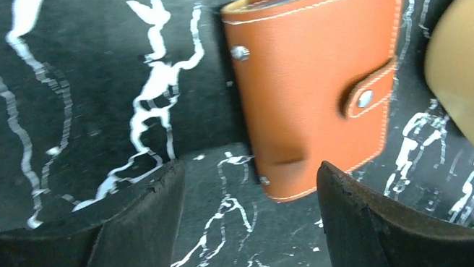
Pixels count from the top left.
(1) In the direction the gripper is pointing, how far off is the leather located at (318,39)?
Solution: Ignoring sideways offset, the leather located at (318,39) is ahead of the fingertips along the approach axis by 0.024 m.
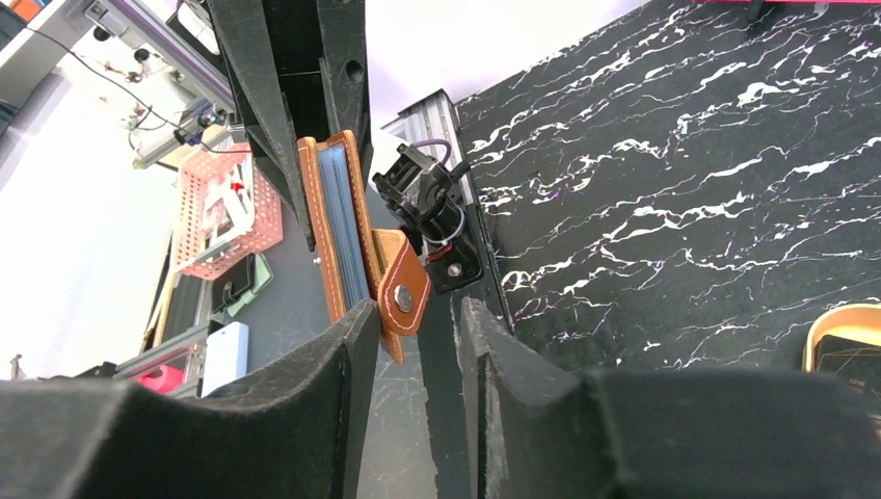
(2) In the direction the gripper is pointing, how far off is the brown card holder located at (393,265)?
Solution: Ignoring sideways offset, the brown card holder located at (393,265) is ahead of the fingertips along the approach axis by 0.022 m.
